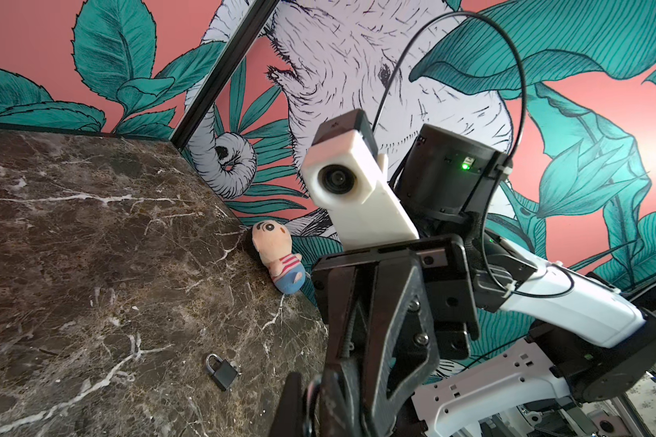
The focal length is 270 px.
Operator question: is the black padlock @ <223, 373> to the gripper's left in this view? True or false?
true

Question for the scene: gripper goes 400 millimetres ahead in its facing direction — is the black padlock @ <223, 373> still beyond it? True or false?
false

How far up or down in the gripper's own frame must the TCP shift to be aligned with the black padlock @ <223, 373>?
down 259 millimetres

